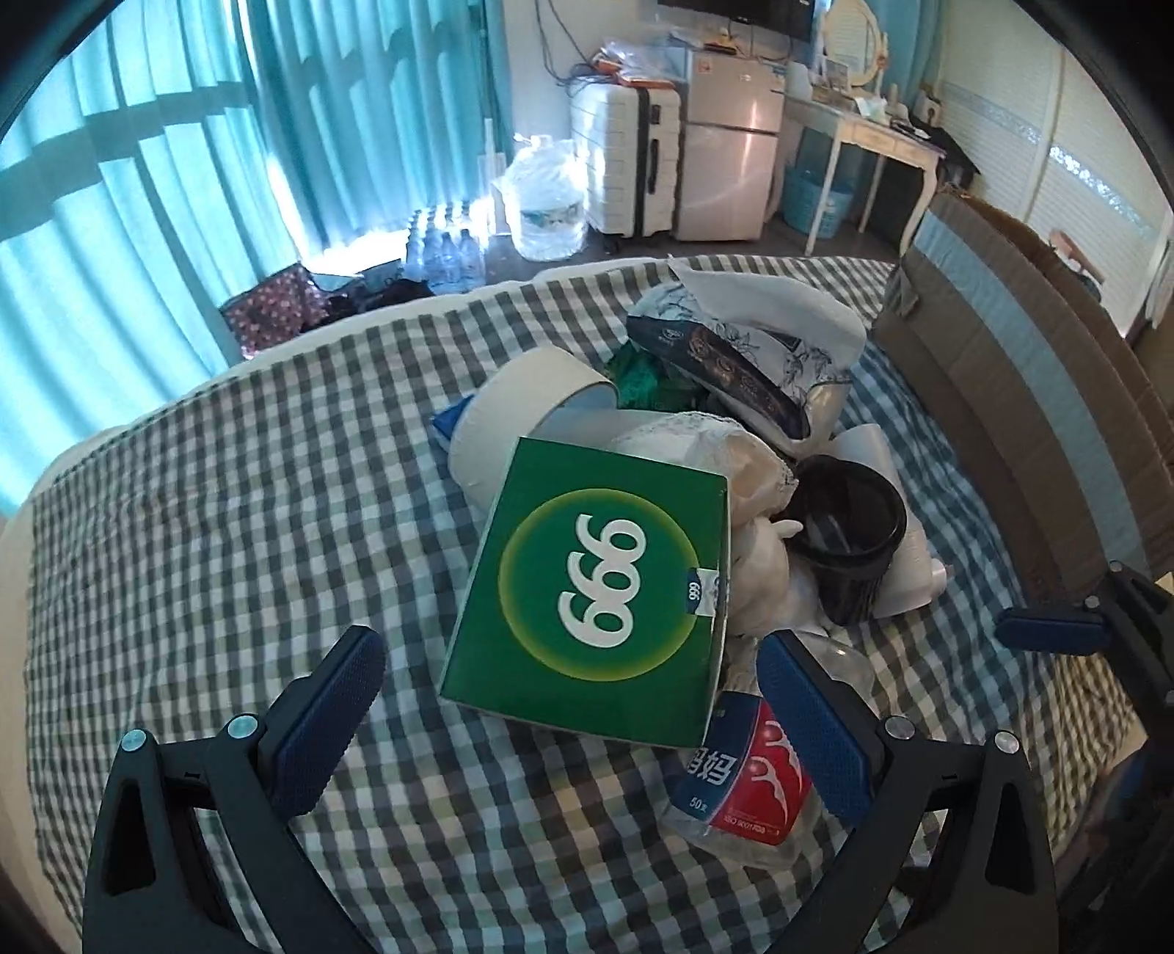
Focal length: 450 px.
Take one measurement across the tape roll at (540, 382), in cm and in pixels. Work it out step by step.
True span ≈ 7.2 cm
Edges: (452, 474), (586, 365)
Span in pixels = √((586 − 452)² + (474 − 365)²) = 173 px
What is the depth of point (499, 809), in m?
0.149
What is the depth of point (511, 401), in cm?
16.7
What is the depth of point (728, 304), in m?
0.205
